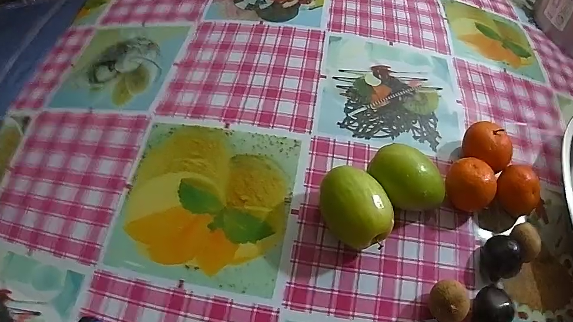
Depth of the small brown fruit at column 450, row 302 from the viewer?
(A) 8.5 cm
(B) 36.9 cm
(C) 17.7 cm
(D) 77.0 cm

(C) 17.7 cm

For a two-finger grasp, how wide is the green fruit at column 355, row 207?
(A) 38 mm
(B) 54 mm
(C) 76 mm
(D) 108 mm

(A) 38 mm

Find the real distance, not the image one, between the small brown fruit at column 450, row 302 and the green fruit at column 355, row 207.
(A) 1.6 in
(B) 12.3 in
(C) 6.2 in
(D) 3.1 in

(D) 3.1 in

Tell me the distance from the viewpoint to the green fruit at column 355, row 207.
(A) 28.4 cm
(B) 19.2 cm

(B) 19.2 cm

